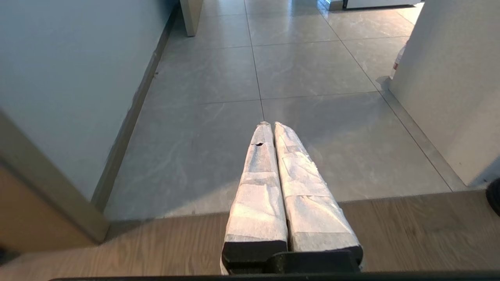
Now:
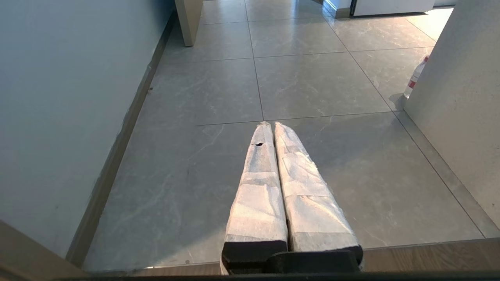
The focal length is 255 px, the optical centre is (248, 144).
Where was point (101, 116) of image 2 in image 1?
[115, 91]
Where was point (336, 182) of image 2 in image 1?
[325, 149]
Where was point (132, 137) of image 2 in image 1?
[141, 114]
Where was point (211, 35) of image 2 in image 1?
[212, 26]
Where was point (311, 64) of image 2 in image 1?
[305, 51]
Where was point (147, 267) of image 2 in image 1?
[158, 217]
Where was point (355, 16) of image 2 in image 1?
[347, 9]
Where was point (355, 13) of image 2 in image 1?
[348, 6]
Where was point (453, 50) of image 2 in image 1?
[428, 31]
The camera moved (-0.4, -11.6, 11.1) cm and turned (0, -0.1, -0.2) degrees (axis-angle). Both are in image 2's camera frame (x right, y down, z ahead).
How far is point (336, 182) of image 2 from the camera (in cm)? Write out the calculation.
Match in image 1: (325, 149)
Lens distortion: small
Corrected for the turn = (325, 149) rotated by (0, 0.1, 0.2) degrees = (325, 149)
Parallax in y = 149 - 182 = -33 px
Pixels from centre = 149 - 144 = 5 px
Depth = (focal length · move down - pixels from centre · move ahead) / parallax = (255 · (-11.6) - 5 · 11.1) / (-33) = (-2958 - 55.5) / (-33) = -3013.5 / (-33) = 91.3 cm
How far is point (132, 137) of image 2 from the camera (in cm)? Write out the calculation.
Match in image 1: (141, 114)
Lens distortion: small
Corrected for the turn = (141, 114) rotated by (0, 0.1, 0.2) degrees = (142, 114)
Parallax in y = 114 - 137 = -23 px
Pixels from centre = 114 - 144 = -30 px
Depth = (focal length · move down - pixels from centre · move ahead) / parallax = (255 · (-11.6) - (-30) · 11.1) / (-23) = (-2958 - (-333)) / (-23) = -2625 / (-23) = 114.1 cm
